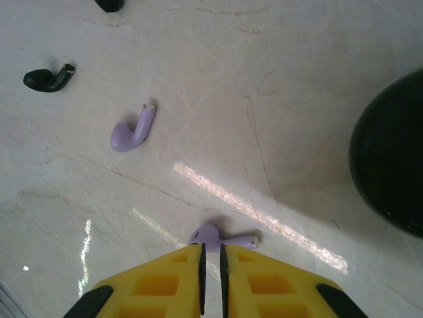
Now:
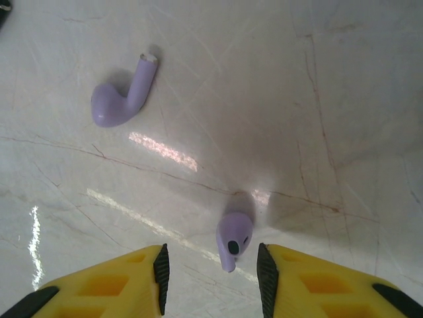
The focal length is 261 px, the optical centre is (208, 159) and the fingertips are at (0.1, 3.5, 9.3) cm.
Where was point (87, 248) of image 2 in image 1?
[105, 247]
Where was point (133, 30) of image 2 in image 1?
[142, 88]
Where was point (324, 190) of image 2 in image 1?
[268, 211]
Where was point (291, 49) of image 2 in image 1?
[238, 105]
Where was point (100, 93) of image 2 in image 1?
[117, 129]
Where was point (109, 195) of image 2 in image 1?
[122, 203]
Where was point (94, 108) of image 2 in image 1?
[112, 139]
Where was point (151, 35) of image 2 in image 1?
[152, 91]
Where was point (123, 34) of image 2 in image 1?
[136, 90]
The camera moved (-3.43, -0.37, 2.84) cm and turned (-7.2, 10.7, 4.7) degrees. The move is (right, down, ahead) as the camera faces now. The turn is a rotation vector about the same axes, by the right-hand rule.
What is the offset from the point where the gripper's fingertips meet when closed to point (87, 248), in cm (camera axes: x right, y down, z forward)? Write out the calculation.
Match in image 1: (105, 247)
Lens distortion: small
Corrected for the turn = (105, 247) rotated by (7.2, -10.7, -4.7) degrees = (56, 229)
Shift in x = 56 - 87 = -31 px
Pixels from centre = 56 - 208 = -152 px
Depth = (focal length * move right - pixels from centre * move ahead) / shift = (261 * (-3.43) - (-152) * 2.84) / (-31) = (-895.23 - (-431.68)) / (-31) = -463.55 / (-31) = 15.0 cm
Right of the camera = (x - centre x) * depth / focal length = (87 - 208) * 15.0 / 261 = -7.0 cm
Down from the camera = (y - centre y) * depth / focal length = (248 - 159) * 15.0 / 261 = 5.1 cm
From the fingertips = (right, down, depth) - fingertips = (-7.0, 5.1, 15.0) - (0.1, 3.5, 9.3) = (-7.1, 1.6, 5.7) cm
Between the fingers? no
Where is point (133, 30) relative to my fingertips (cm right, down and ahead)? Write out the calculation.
Match in image 1: (142, 88)
Lens distortion: small
Corrected for the turn = (142, 88) rotated by (7.2, -10.7, -4.7) degrees = (75, 53)
Shift in x = 75 - 133 = -58 px
Pixels from centre = 75 - 208 = -133 px
Depth = (focal length * move right - pixels from centre * move ahead) / shift = (261 * (-3.43) - (-133) * 2.84) / (-58) = (-895.23 - (-377.72)) / (-58) = -517.51 / (-58) = 8.9 cm
Right of the camera = (x - centre x) * depth / focal length = (133 - 208) * 8.9 / 261 = -2.6 cm
Down from the camera = (y - centre y) * depth / focal length = (30 - 159) * 8.9 / 261 = -4.4 cm
From the fingertips = (right, down, depth) - fingertips = (-2.6, -4.4, 8.9) - (0.1, 3.5, 9.3) = (-2.7, -7.9, -0.4) cm
Between the fingers? no
